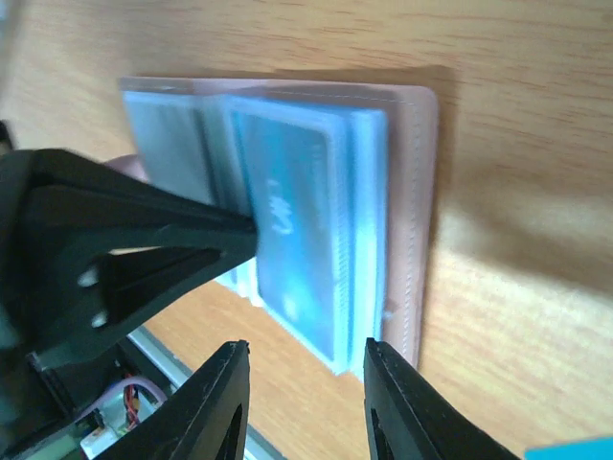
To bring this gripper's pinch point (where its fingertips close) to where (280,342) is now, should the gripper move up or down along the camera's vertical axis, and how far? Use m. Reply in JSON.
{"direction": "down", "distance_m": 0.026}

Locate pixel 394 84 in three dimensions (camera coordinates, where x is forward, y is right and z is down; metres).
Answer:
(0.099, 0.024, -0.038)

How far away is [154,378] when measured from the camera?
370mm

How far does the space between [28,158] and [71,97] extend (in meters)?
0.15

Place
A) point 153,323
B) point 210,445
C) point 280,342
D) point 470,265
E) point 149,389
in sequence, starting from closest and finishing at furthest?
point 210,445 < point 470,265 < point 280,342 < point 153,323 < point 149,389

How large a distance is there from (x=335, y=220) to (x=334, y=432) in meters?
0.14

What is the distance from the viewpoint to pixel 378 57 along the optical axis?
0.10m

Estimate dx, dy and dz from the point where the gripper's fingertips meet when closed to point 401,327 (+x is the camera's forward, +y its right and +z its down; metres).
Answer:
(0.032, 0.032, 0.000)

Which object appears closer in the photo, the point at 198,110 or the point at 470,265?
the point at 470,265

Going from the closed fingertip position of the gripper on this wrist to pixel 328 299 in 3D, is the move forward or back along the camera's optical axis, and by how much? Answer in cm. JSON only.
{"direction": "forward", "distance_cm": 3.2}

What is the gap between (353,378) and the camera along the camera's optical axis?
165 mm

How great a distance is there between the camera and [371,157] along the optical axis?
0.10m

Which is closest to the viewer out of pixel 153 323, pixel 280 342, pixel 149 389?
pixel 280 342

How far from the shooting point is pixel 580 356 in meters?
0.10

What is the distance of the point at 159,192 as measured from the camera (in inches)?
5.56

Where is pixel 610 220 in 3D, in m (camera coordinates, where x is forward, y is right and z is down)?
(0.080, 0.066, -0.001)

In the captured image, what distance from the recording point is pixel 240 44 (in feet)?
0.42

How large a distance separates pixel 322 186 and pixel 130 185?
7.4 cm

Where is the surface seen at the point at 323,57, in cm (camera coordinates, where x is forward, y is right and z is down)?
(10.9, 0.6, -5.0)

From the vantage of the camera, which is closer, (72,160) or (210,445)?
(210,445)

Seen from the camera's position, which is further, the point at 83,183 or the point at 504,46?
the point at 83,183

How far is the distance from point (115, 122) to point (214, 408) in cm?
19.9

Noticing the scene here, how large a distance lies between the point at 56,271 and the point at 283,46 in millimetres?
97

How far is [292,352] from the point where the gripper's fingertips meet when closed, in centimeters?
10.0

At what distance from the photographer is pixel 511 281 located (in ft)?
0.33

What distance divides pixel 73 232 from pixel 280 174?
64mm

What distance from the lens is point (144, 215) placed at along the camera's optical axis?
0.415 ft
